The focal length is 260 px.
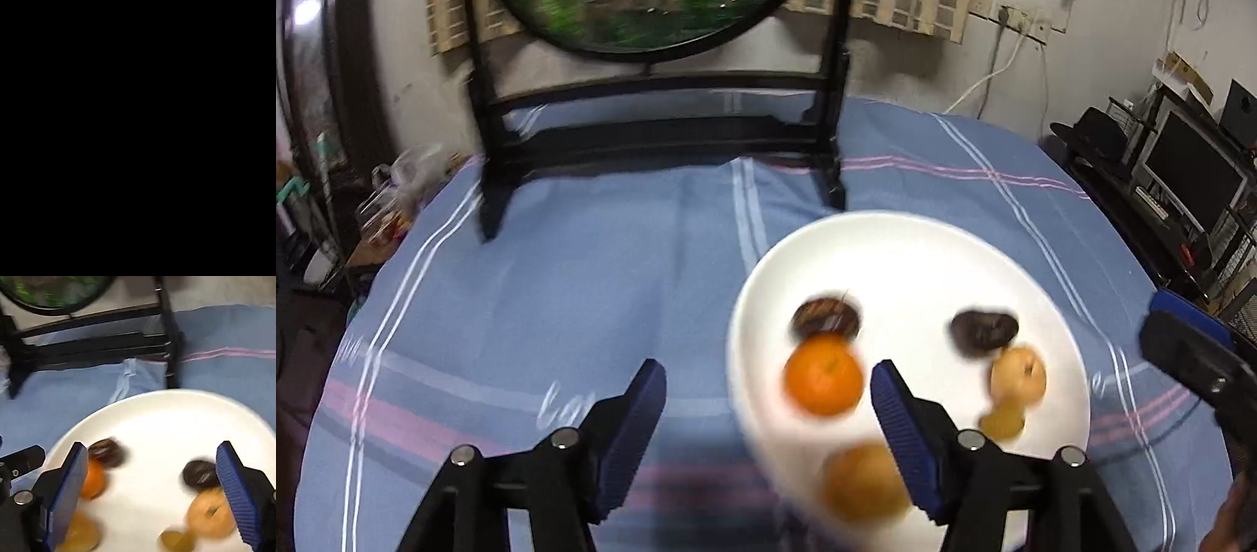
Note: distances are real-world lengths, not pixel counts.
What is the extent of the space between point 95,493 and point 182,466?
96 millimetres

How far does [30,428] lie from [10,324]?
0.800 feet

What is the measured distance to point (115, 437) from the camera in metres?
0.317

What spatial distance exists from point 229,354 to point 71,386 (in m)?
0.278

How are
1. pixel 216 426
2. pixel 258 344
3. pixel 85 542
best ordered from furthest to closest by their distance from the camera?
pixel 258 344 > pixel 216 426 > pixel 85 542

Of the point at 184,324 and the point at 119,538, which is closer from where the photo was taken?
the point at 119,538

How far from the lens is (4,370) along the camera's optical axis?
0.580m

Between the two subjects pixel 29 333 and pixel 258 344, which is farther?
pixel 29 333

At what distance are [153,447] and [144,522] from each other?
3.62 inches

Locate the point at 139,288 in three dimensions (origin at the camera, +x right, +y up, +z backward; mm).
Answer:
(2, 527, -992)

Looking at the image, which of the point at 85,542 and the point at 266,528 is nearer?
the point at 266,528

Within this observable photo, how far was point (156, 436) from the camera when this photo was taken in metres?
0.305

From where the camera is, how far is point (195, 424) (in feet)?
0.965

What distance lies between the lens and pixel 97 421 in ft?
1.056

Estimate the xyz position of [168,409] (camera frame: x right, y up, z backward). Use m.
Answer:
(0.038, 0.005, -0.315)

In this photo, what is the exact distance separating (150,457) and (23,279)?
370 millimetres

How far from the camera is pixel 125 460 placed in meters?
0.293

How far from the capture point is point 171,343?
0.375m

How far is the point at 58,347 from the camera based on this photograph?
473 millimetres

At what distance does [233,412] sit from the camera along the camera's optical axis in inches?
10.63

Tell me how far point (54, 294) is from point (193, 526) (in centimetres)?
40.3

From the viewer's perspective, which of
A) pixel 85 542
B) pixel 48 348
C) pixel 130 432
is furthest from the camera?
pixel 48 348

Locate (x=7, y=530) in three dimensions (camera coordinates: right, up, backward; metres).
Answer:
(-0.039, -0.036, -0.065)
